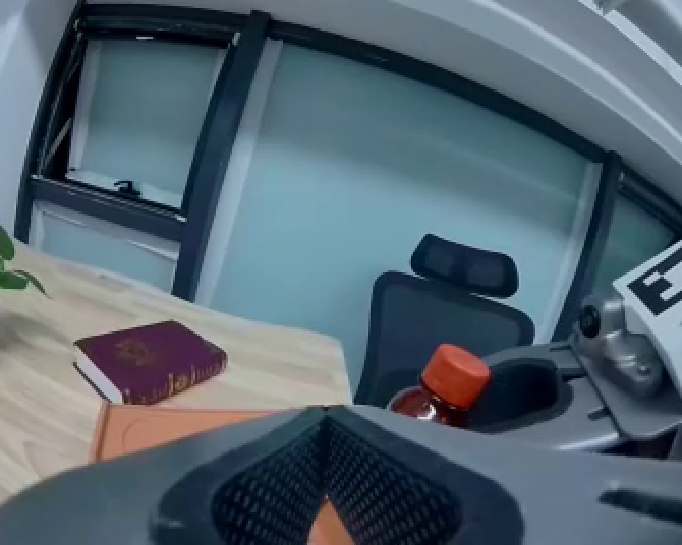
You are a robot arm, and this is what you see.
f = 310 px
Q: Estimate how far from the lens the point at (202, 167) is. Answer in m.
A: 1.03 m, roughly.
Q: Estimate the real-world distance between the point at (308, 265) and the point at (461, 196). Answer in m.
A: Approximately 0.69 m.
Q: What is the distance between the camera and the point at (58, 76) in m?
A: Close to 0.91 m.
Q: Camera distance of the point at (279, 123) in m?
A: The camera is 1.12 m from the point at (279, 123).
